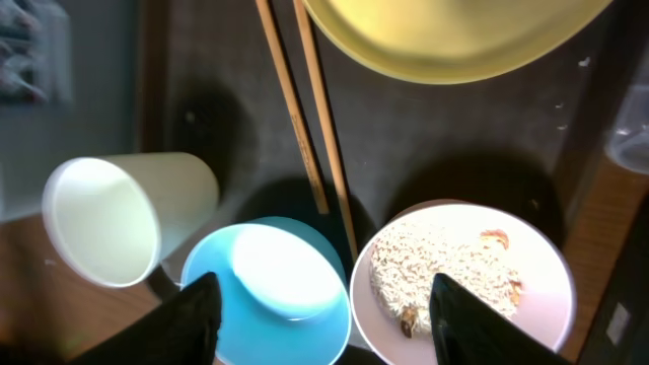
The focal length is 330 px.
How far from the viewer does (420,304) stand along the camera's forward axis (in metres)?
0.234

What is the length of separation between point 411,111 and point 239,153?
12.7 centimetres

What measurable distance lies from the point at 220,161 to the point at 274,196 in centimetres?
4.9

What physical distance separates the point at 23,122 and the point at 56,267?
209 mm

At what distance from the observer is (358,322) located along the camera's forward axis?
215 millimetres

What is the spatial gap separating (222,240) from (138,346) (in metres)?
0.173

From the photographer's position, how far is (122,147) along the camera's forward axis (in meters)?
0.251

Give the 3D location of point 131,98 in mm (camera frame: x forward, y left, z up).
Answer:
(247, 144, 62)

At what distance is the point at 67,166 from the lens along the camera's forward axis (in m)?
0.181

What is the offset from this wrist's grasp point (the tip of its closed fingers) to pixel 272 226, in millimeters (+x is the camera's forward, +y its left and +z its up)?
(118, 32, 5)

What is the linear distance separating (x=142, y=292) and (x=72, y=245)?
0.400 ft

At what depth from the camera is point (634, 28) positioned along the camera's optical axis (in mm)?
178

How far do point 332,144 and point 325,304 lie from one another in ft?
0.416

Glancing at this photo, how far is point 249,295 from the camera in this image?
10.77 inches

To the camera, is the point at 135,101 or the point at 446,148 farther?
the point at 135,101

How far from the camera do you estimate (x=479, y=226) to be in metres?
0.215

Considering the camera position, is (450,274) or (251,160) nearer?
(450,274)

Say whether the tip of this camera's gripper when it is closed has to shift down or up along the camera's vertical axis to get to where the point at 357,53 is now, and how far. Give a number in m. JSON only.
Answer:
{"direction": "up", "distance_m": 0.112}

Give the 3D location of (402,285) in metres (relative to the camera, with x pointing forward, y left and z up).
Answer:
(0.234, -0.057, -0.074)

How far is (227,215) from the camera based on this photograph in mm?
263

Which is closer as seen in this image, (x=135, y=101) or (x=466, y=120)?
(x=466, y=120)

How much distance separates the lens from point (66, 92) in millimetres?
202

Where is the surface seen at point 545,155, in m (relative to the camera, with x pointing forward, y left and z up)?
(0.202, -0.138, 0.016)

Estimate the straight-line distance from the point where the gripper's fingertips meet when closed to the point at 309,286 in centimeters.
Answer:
17.1

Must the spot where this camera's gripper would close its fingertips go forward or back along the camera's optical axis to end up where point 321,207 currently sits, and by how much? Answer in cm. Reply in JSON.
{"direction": "forward", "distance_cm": 14.5}
